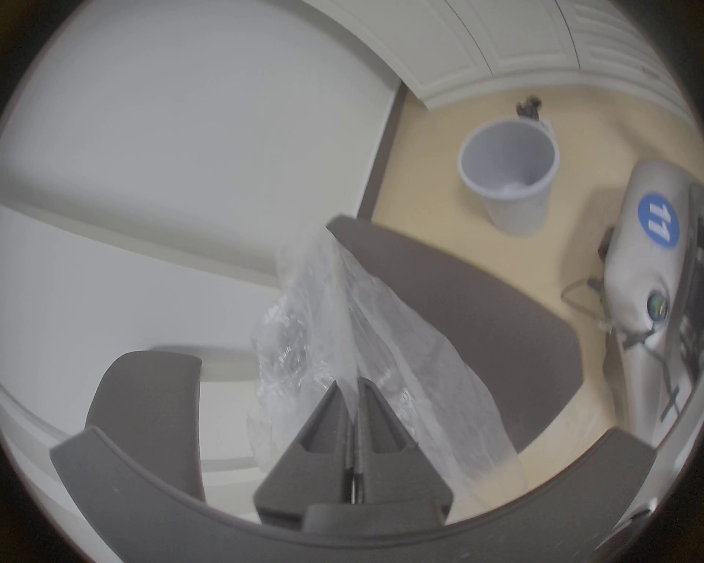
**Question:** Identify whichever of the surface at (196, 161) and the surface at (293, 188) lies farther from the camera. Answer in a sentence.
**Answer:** Checking the surface at (196, 161) against the surface at (293, 188), the farther from the camera turns out to be the surface at (293, 188).

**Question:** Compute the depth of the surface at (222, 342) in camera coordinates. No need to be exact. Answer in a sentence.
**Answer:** The z-distance from the camera to the surface at (222, 342) is 15 inches.

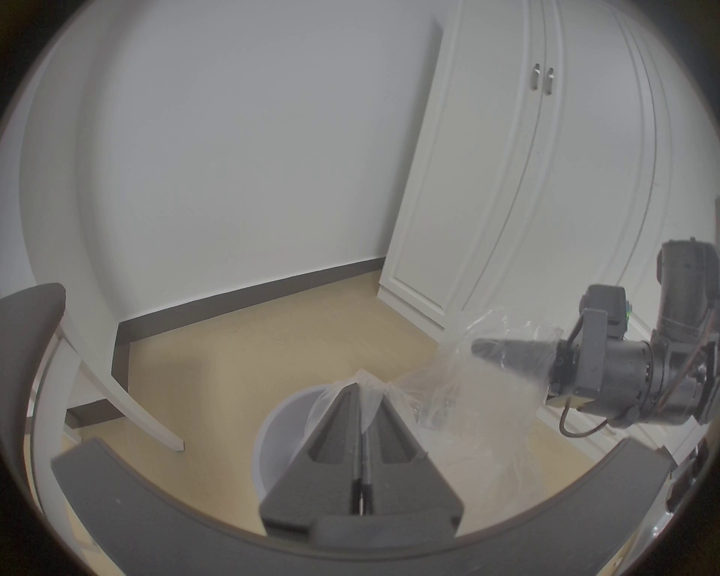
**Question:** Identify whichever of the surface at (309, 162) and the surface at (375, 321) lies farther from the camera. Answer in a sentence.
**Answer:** Checking the surface at (309, 162) against the surface at (375, 321), the farther from the camera turns out to be the surface at (375, 321).

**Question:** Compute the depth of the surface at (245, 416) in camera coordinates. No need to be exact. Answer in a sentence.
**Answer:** The z-distance from the camera to the surface at (245, 416) is 15 inches.

